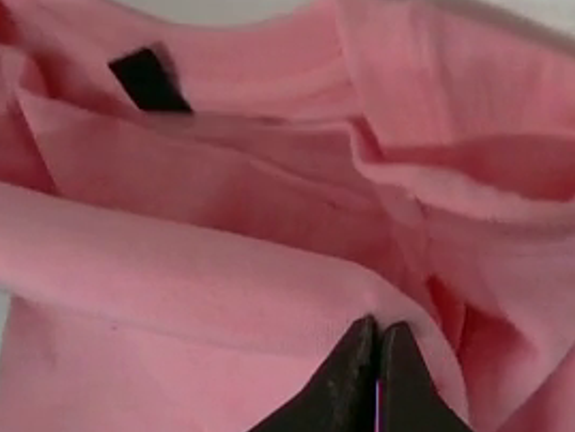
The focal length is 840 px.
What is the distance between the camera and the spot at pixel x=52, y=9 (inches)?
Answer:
~10.1 inches
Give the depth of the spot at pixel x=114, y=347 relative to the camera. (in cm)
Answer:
~29.0 centimetres
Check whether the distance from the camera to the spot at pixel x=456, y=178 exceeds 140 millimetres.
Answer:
Yes
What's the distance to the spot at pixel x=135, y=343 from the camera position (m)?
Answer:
~0.283 metres
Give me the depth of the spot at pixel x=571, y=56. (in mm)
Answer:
~157 millimetres
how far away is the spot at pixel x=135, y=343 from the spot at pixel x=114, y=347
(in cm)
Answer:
~1.1 centimetres
